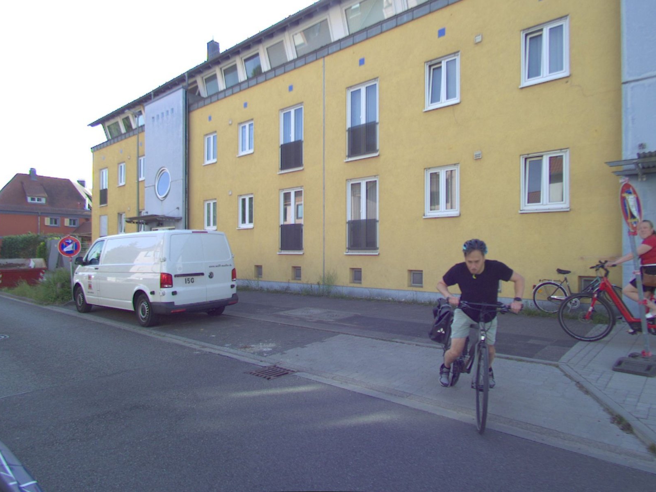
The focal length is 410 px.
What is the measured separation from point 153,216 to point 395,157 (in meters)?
11.2

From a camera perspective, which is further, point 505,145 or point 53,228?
point 53,228

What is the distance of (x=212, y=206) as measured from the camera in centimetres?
1731

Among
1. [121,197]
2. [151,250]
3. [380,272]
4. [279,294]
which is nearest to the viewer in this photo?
[151,250]

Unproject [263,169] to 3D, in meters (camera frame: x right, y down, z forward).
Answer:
(-2.40, -2.71, 15.00)

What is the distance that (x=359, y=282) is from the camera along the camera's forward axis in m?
12.3

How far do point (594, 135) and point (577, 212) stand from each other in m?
1.54

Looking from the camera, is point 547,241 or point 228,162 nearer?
point 547,241

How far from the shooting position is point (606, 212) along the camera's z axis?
833cm

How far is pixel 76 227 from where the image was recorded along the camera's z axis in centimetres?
4748

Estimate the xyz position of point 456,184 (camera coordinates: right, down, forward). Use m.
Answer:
(3.24, -1.51, 10.38)

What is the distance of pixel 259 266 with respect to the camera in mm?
15299

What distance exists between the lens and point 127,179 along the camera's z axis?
877 inches

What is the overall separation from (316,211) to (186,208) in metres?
7.73

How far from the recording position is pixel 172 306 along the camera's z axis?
773 cm

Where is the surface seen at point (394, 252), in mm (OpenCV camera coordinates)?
(1842, 169, 11447)

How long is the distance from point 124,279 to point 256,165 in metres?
7.77

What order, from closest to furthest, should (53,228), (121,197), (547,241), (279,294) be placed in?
(547,241) < (279,294) < (121,197) < (53,228)

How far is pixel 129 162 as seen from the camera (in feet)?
72.4

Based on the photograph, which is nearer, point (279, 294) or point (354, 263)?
point (354, 263)

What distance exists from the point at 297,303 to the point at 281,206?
4592mm

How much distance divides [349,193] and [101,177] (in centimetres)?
1936

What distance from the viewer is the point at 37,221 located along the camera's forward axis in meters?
44.5
